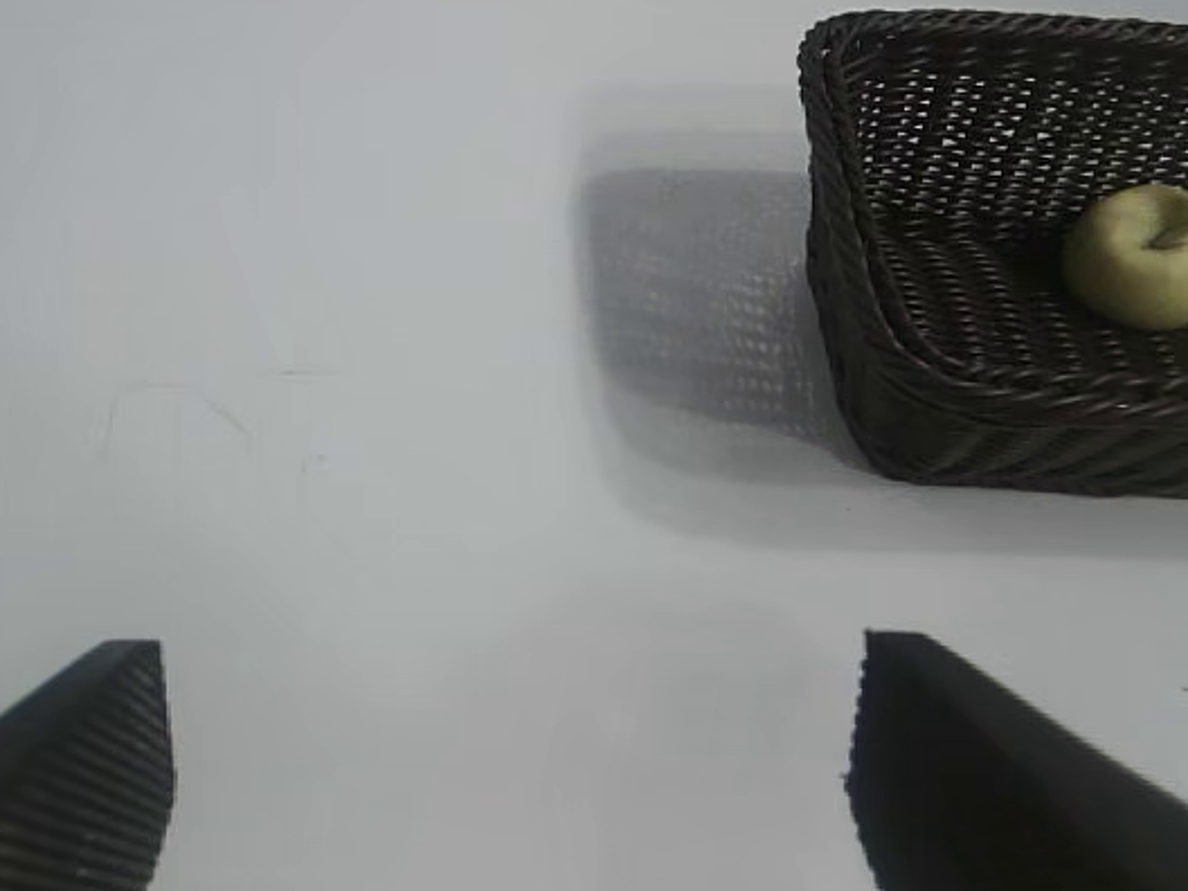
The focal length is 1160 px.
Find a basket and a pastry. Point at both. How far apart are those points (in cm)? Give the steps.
Basket: pixel (847, 228), depth ≈ 39.4 cm
Pastry: pixel (1144, 255), depth ≈ 46.6 cm
Difference in the image plane ≈ 13.7 cm
Depth difference = 46.6 - 39.4 = 7.2 cm
Distance = sqrt(difference in the image plane^2 + depth difference^2) = sqrt(13.7^2 + 7.2^2) = 15.5 cm
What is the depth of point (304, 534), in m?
0.39
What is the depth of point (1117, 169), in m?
0.50
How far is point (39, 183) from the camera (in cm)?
48.2
